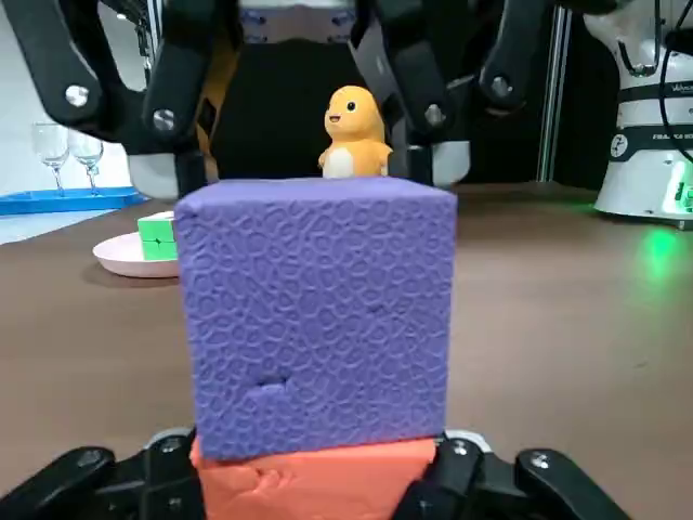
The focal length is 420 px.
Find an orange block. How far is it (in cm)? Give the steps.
Position in the image: (314, 483)
Edge pixels: (200, 478), (414, 479)
Span in pixels = √((414 − 200)² + (479 − 478)²) = 214 px
True span ≈ 4.8 cm
Depth = focal length × true span / span in pixels = 420 × 4.8 / 214 = 9.4 cm
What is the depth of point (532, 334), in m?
0.298
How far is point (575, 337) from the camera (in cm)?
29.1
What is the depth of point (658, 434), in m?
0.194
